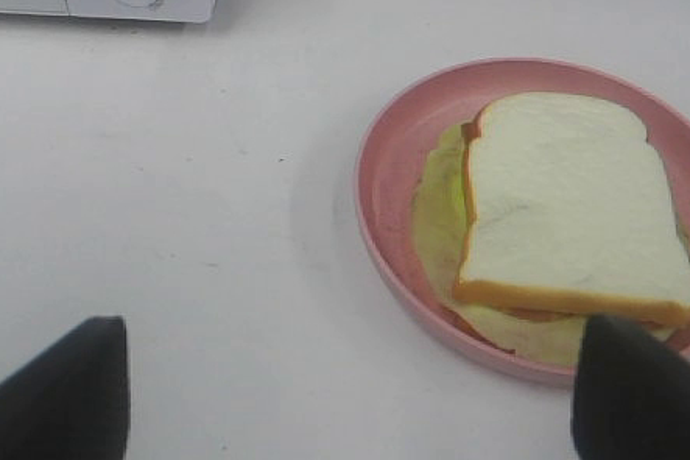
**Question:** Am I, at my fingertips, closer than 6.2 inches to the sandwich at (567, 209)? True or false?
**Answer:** False

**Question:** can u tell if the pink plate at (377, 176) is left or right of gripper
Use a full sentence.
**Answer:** To grasp the pink plate at (377, 176), the jaws have to slide right.

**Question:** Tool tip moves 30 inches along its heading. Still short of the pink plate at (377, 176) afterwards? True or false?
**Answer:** False

